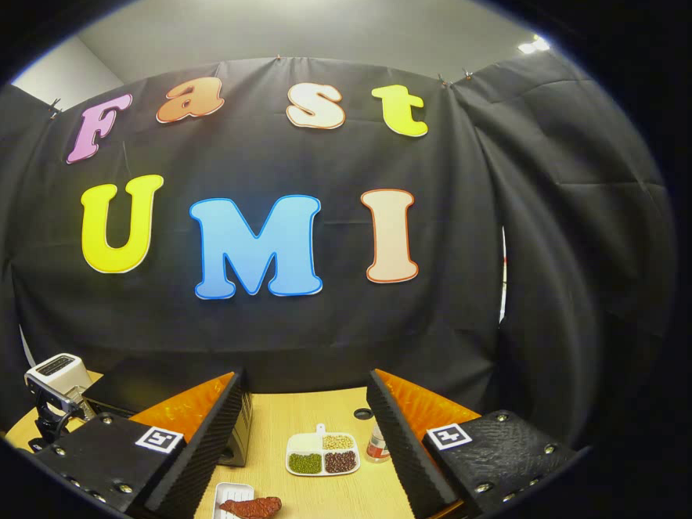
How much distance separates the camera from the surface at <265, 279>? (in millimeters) 611mm.
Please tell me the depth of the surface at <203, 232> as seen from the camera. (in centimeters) 56.0cm.
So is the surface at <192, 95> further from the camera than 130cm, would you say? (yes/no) No.
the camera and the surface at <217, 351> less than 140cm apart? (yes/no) Yes.
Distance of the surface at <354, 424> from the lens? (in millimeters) 486mm.
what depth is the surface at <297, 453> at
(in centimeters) 36.1cm.
